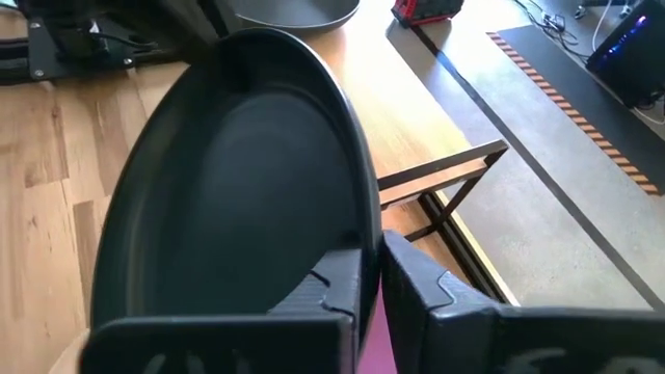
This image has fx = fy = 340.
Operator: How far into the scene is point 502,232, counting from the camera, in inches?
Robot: 58.3 inches.
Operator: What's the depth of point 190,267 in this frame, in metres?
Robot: 0.173 metres.
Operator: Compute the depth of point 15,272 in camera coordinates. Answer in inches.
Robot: 13.5 inches.
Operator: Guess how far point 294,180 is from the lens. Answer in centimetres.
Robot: 14.5 centimetres.
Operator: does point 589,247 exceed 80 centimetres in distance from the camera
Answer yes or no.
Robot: Yes.
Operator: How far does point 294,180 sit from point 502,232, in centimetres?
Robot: 153.8 centimetres.
